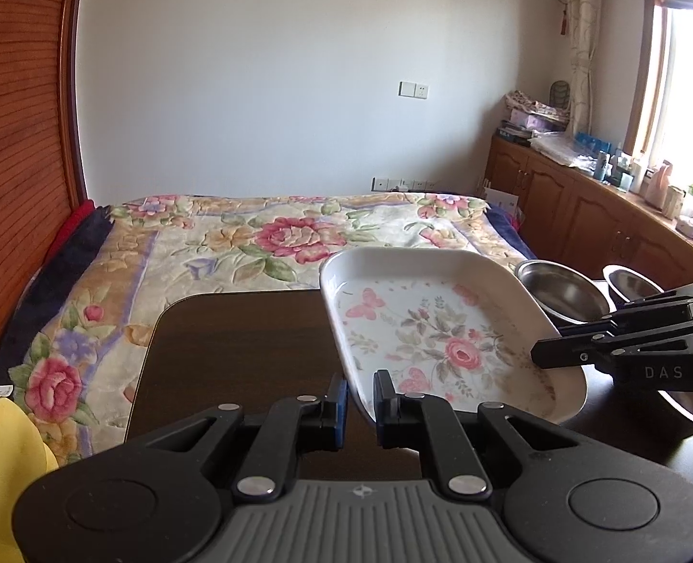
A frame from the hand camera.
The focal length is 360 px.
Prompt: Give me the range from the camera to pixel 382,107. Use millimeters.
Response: 1805 mm

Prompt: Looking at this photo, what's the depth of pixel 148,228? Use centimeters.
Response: 94 cm

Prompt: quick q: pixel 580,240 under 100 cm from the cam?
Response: no

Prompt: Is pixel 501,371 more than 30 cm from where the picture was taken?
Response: no

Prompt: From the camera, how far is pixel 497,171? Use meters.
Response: 2.00 m

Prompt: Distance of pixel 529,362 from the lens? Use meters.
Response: 0.19 m

